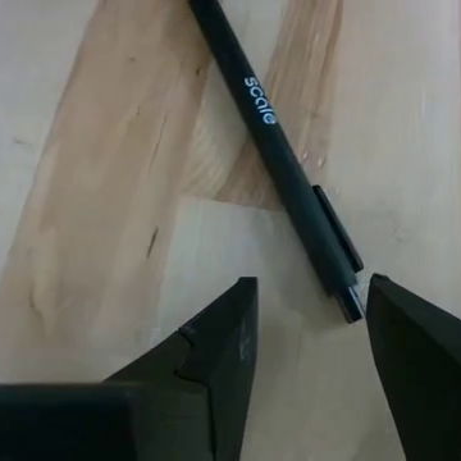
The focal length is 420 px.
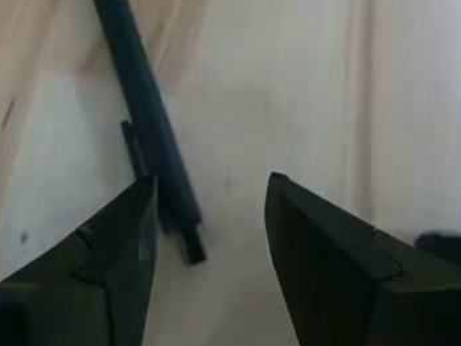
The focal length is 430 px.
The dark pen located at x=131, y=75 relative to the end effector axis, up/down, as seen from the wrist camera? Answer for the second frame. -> up: 2.5 centimeters
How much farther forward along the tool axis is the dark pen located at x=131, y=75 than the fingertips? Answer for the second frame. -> 2.8 centimeters
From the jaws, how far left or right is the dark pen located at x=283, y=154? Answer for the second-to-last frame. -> left: 1.0 centimeters
